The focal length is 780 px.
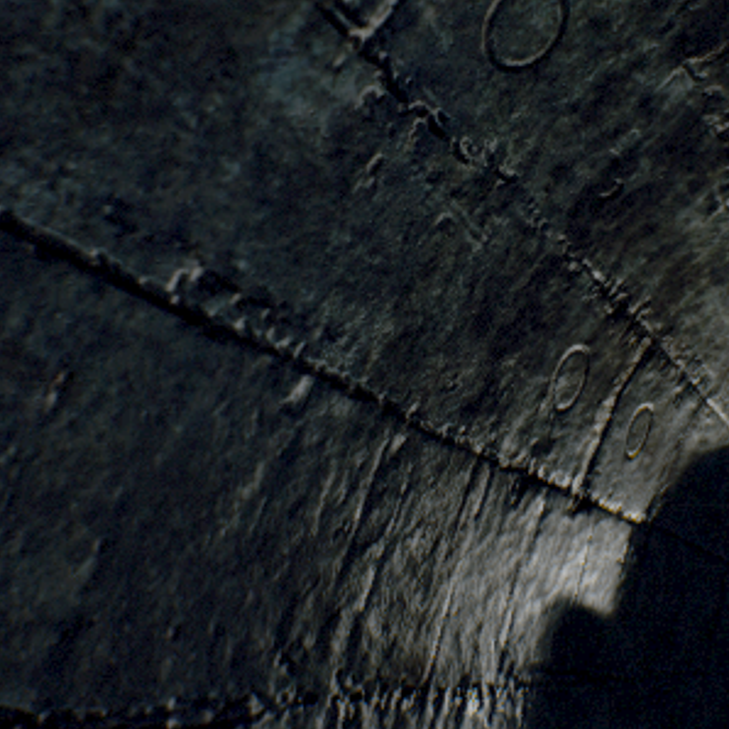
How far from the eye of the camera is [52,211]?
0.64 meters

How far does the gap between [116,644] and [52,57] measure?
505mm

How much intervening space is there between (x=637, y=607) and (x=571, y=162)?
124 centimetres

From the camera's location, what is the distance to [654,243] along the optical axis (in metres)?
1.30

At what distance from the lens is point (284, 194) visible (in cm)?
78

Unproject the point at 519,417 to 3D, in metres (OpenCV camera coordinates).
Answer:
(0.25, 0.08, 1.25)

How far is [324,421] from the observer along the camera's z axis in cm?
93

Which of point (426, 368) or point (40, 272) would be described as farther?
point (426, 368)

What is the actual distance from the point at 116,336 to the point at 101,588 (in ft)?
0.72

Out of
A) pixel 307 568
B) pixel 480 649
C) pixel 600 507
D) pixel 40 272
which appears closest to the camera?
pixel 40 272

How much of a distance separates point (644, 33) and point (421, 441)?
0.62 m

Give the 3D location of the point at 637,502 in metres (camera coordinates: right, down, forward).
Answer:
(0.62, 0.30, 1.75)

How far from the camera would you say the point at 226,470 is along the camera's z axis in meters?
0.84

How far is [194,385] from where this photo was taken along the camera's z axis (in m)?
0.79

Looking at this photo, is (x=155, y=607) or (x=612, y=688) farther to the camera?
(x=612, y=688)

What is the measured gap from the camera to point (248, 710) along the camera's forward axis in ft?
3.06

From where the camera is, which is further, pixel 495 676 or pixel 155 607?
pixel 495 676

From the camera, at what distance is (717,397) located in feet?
6.15

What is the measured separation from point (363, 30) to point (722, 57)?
59 cm

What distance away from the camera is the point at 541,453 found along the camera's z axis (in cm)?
134

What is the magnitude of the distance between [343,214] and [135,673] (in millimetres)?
470

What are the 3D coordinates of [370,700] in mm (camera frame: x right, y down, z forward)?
(20, 419, 1101)

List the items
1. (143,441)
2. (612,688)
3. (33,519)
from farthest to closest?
(612,688) > (143,441) > (33,519)
